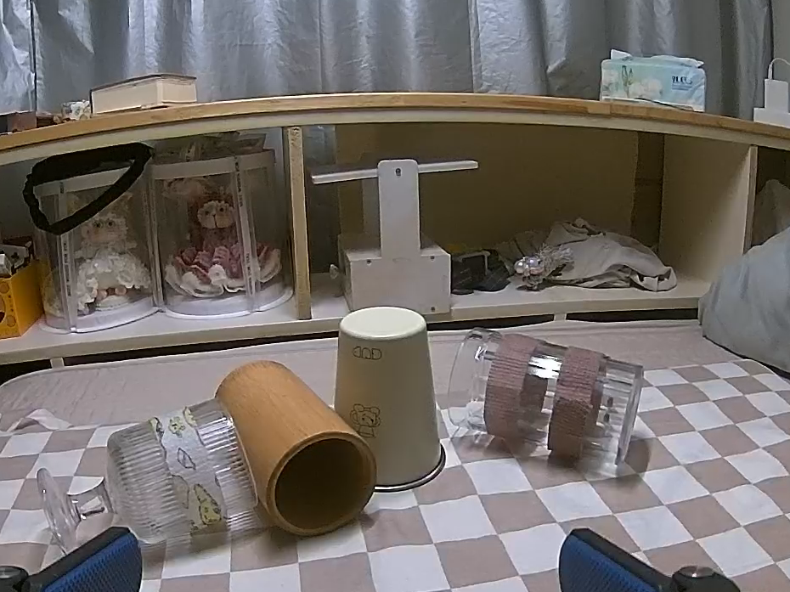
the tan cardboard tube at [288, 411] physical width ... 6.2 centimetres
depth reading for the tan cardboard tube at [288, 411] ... 38.4 centimetres
